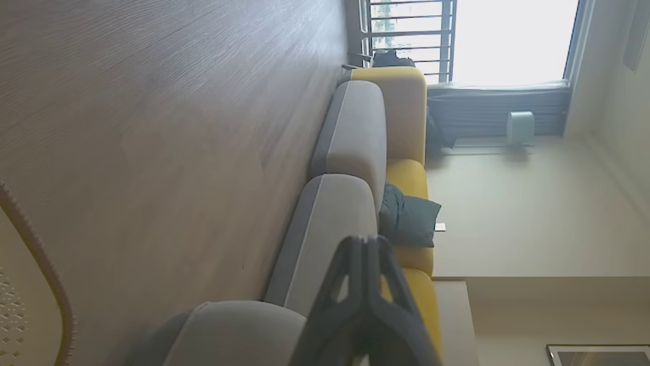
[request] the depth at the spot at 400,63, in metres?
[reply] 3.152m, roughly.
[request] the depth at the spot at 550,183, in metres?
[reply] 3.051m, roughly.
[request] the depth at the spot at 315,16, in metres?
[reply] 2.322m, roughly.
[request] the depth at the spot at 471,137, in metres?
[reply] 3.752m, roughly.
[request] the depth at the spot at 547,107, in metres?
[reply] 3.509m, roughly.
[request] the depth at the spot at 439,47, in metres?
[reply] 3.600m, roughly.
